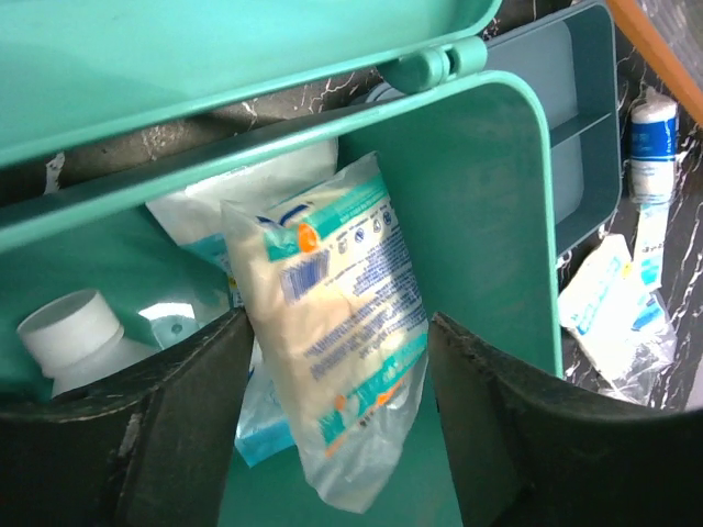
**Question:** If the goal is clearance from the white bottle @ (71, 335), is the correct sideways move for the gripper right or left? Format: JSON
**Answer:** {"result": "right"}

**Question:** Looking through the camera, how would the white gauze packet @ (321, 260) have to move, left/right, up/down and forward/back, to end up at the white bottle @ (71, 335)? Give it in centimetres. Round it. Use signs: + is right and down and forward. Format: JSON
**Answer:** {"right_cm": -9, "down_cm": 3, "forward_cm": 1}

